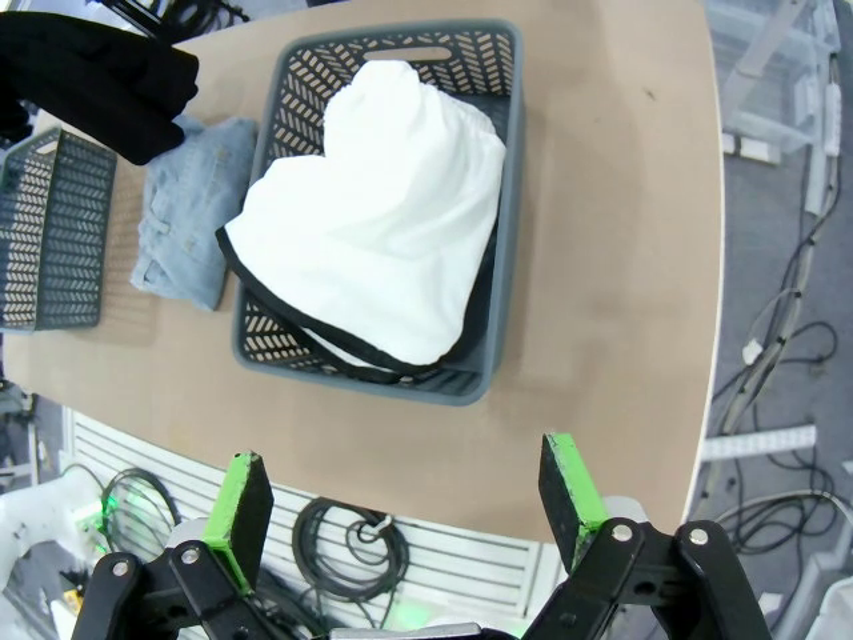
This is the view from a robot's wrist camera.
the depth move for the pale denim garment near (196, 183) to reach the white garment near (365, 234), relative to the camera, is closer
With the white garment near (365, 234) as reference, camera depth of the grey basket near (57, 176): farther.
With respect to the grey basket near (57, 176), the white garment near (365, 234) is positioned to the right in the frame.
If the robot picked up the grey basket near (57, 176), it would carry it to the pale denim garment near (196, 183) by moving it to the right in the frame.
